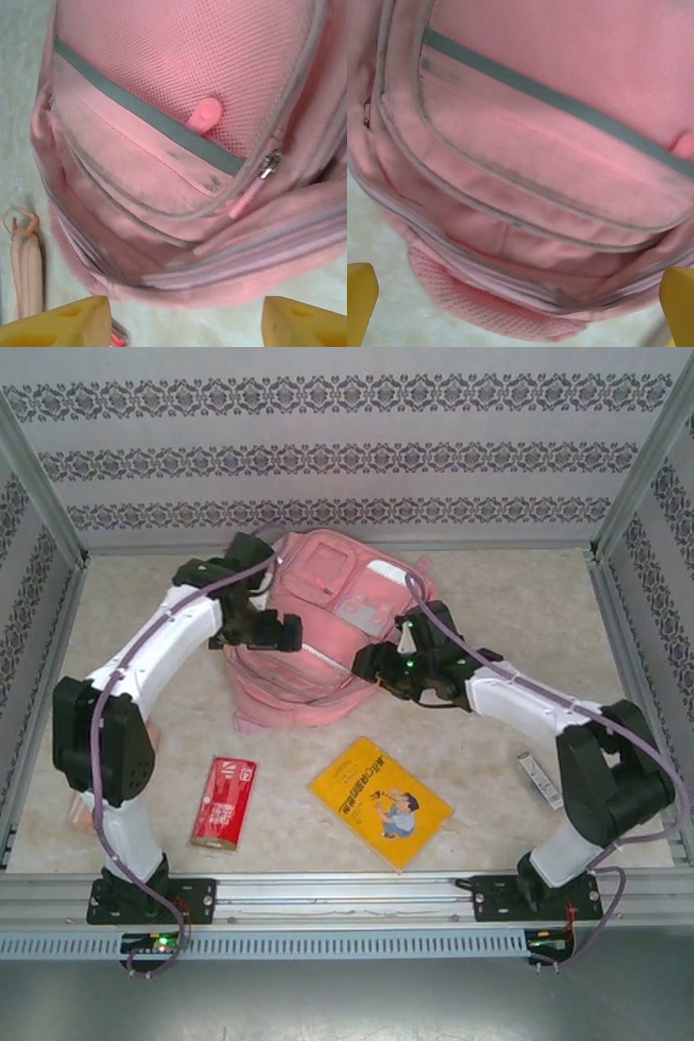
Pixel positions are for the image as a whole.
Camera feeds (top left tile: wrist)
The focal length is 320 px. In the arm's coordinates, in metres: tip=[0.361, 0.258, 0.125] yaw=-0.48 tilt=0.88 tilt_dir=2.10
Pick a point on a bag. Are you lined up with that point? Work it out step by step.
Bag: at (193, 132)
Where the gripper would land, going straight down: (293, 269)
Offset right in the picture ≈ -0.048 m
Offset up in the picture ≈ 0.063 m
Picture right, in the arm's axes = (cos(yaw), sin(yaw)) = (cos(-0.48), sin(-0.48)) = (0.887, -0.462)
Picture up, in the arm's axes = (-sin(yaw), cos(yaw)) = (0.462, 0.887)
Move = offset right · picture right + offset up · picture up = -0.048 · (0.887, -0.462) + 0.063 · (0.462, 0.887) = (-0.013, 0.078) m
Target = tip + move = (0.361, 0.258) + (-0.013, 0.078) = (0.348, 0.336) m
Length of the move = √((-0.013)² + 0.078²) = 0.079 m
Lined up (within 0.02 m)? 0.079 ≥ 0.02, so no
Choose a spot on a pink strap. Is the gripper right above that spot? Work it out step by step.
Pink strap: at (27, 266)
Where the gripper would land, going straight down: (293, 269)
Offset right in the picture ≈ -0.388 m
Offset up in the picture ≈ -0.075 m
Picture right, in the arm's axes = (cos(yaw), sin(yaw)) = (cos(-0.48), sin(-0.48)) = (0.887, -0.462)
Picture up, in the arm's axes = (-sin(yaw), cos(yaw)) = (0.462, 0.887)
Move = offset right · picture right + offset up · picture up = -0.388 · (0.887, -0.462) + (-0.075) · (0.462, 0.887) = (-0.379, 0.113) m
Target = tip + move = (0.361, 0.258) + (-0.379, 0.113) = (-0.018, 0.371) m
Length of the move = √((-0.379)² + 0.113²) = 0.395 m
Lined up (within 0.02 m)? 0.395 ≥ 0.02, so no
